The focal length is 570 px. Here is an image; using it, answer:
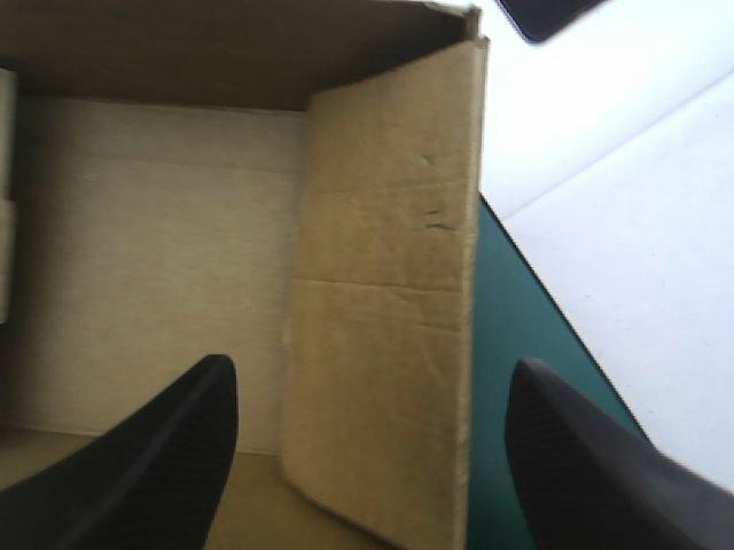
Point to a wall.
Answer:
[390, 252]

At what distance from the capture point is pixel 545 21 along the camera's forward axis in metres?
0.307

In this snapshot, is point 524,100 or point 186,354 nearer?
point 186,354

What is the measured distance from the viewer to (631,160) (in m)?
0.299

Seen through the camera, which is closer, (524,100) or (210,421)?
(210,421)

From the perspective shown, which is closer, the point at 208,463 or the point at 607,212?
the point at 208,463

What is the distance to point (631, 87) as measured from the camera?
301 millimetres

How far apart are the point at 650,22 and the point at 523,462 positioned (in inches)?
10.92

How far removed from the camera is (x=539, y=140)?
304mm

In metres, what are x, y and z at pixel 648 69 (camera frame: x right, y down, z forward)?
(0.149, -0.094, 0.301)

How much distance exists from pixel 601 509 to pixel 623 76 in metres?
0.277

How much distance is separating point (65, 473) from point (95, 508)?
0.011 metres

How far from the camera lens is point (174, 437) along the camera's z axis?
0.287 ft

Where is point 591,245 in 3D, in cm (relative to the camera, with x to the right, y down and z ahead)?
(11.8, -0.1, 29.8)

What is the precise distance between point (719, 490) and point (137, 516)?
2.97 inches

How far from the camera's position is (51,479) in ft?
0.239

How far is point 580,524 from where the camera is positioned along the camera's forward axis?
86 mm

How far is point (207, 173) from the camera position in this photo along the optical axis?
22.2cm
